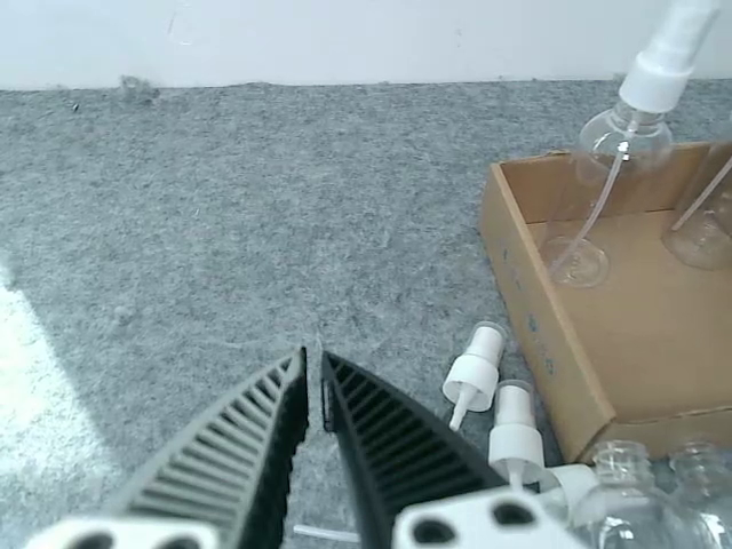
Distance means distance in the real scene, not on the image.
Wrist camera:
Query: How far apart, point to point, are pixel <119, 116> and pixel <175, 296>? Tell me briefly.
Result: Estimated: 0.19 meters.
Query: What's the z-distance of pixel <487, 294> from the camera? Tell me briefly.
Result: Roughly 0.29 meters.
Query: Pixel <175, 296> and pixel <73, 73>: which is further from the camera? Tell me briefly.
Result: I think pixel <73, 73>.
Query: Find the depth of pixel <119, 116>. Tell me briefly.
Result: Close to 0.40 meters.
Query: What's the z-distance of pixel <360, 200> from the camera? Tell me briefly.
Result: 0.34 meters, roughly.
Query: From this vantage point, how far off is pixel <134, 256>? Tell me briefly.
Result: Somewhere near 0.31 meters.
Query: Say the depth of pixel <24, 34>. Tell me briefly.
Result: Maybe 0.39 meters.
